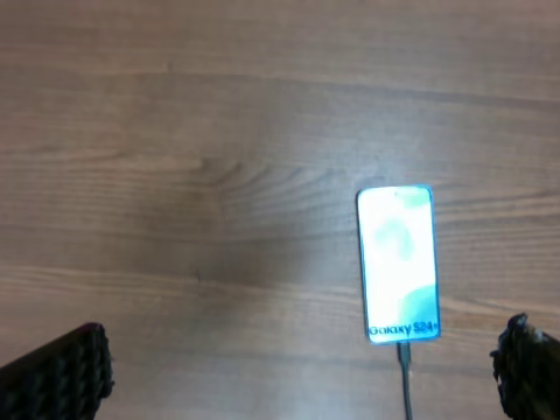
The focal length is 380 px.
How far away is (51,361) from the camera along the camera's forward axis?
72 mm

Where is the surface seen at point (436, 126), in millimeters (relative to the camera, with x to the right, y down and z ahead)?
(163, -86, 387)

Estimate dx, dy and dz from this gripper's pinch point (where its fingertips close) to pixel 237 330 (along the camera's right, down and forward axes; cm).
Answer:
(-4.6, 9.0, 29.5)

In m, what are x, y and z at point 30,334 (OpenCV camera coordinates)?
(-0.254, 0.127, 0.392)

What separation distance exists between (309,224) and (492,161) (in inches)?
7.98

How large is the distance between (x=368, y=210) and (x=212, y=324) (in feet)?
0.644

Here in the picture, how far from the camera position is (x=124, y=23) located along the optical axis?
15.27 inches

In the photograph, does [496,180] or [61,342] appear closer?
[61,342]

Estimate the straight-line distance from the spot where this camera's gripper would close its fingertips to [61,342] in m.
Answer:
0.050

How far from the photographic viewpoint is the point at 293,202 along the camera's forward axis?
1.275 ft

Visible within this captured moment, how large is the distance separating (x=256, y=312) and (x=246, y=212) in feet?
0.335

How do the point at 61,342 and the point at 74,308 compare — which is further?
the point at 74,308

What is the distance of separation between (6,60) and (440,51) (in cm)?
44.3

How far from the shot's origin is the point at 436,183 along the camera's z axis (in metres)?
0.388

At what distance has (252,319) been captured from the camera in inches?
15.36

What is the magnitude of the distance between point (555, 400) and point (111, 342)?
1.322ft

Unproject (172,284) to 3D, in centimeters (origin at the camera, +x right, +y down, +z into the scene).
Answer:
(-11.0, 7.6, 39.0)

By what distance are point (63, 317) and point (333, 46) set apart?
391 mm

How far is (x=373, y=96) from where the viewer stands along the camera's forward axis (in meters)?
0.387

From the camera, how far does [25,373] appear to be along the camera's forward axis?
2.64 inches

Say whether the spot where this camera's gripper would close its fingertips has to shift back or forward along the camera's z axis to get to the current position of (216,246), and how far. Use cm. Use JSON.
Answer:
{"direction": "forward", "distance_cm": 29.4}

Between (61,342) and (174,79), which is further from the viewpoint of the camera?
(174,79)

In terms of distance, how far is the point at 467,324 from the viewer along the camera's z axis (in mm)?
389

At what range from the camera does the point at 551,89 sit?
0.386m

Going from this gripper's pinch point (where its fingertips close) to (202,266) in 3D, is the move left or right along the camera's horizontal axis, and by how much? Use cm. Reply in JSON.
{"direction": "left", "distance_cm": 8.1}
